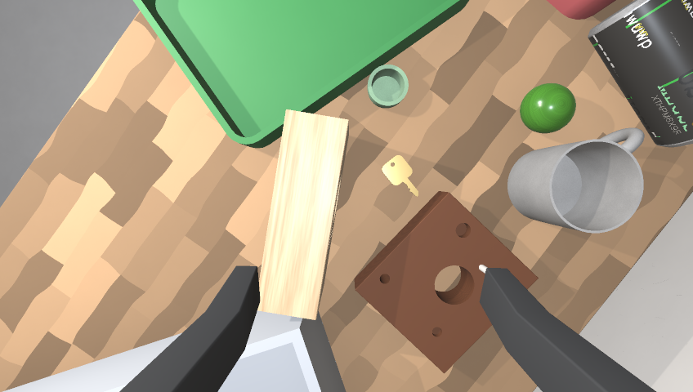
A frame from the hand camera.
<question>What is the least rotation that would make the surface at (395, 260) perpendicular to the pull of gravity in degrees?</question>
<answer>0</answer>
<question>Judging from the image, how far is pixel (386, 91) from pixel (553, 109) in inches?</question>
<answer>5.5</answer>
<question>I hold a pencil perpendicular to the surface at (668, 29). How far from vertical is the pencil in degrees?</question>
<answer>22</answer>
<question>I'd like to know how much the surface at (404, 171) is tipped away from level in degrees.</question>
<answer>0</answer>
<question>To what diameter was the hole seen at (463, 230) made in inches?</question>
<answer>0.5</answer>
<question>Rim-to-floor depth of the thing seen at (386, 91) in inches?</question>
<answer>0.7</answer>
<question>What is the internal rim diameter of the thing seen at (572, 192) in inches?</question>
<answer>2.6</answer>
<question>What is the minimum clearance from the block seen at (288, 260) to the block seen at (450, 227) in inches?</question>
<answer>1.1</answer>
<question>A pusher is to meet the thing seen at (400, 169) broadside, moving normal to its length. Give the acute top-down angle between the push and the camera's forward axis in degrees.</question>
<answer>51</answer>
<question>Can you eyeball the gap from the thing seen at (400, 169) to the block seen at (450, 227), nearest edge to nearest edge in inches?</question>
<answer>0.4</answer>
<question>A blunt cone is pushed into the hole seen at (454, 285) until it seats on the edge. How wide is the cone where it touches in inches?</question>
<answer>1.3</answer>
